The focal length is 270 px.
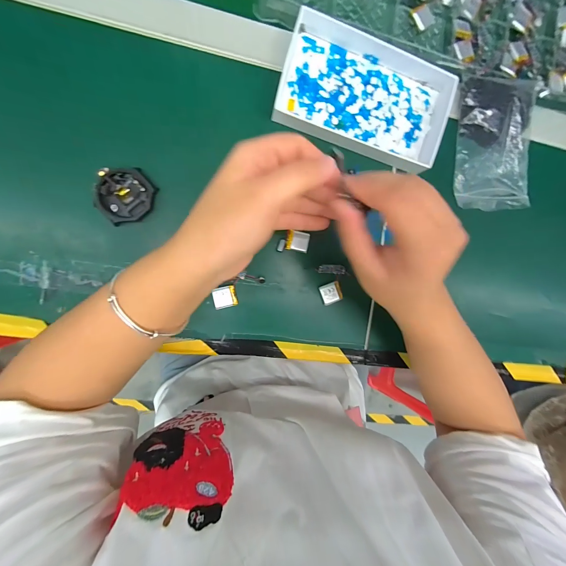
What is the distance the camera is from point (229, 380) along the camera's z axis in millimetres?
391

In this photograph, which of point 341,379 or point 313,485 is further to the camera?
point 341,379

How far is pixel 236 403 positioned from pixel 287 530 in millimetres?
154

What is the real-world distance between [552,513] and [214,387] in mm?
356

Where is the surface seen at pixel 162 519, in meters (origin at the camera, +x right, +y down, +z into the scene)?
(-0.072, 0.141, 0.163)

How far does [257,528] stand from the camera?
0.188 metres

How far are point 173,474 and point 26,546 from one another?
0.071m

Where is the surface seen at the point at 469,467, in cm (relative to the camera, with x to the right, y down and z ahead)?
(16.8, 16.6, 24.7)

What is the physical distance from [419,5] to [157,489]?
50.5 centimetres

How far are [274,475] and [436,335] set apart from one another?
0.182 meters

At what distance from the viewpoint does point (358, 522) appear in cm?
19.7

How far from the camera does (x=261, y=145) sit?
181 mm

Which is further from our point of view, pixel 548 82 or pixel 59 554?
pixel 548 82

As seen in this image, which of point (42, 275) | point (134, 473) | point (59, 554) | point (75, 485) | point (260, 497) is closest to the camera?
point (59, 554)

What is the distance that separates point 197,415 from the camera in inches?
10.38

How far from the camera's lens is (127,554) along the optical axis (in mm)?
143

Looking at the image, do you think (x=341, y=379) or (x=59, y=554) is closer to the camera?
(x=59, y=554)

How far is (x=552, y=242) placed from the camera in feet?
1.386

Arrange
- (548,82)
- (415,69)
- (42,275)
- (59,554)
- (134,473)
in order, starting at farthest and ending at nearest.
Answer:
(548,82) > (415,69) > (42,275) > (134,473) > (59,554)

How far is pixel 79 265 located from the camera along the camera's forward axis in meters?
0.268

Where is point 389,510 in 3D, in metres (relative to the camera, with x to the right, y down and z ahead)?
(0.080, 0.170, 0.205)

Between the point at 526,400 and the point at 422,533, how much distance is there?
513 mm

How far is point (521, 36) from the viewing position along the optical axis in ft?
1.093
